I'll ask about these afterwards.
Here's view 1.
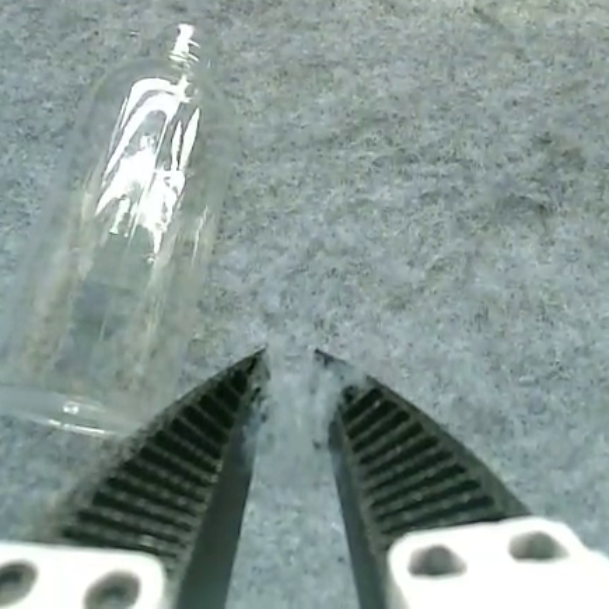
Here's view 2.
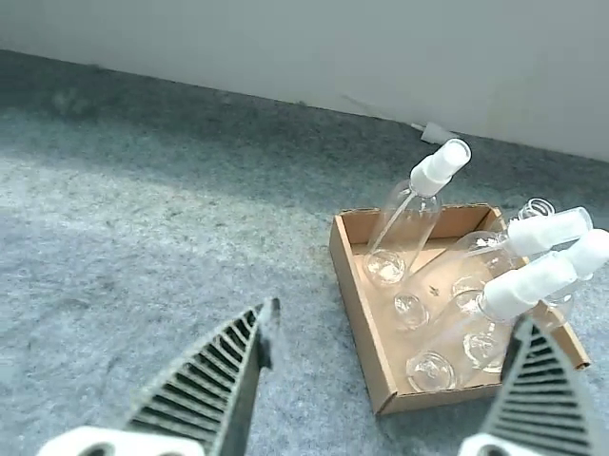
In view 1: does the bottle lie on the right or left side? Left.
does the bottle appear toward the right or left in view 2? Right.
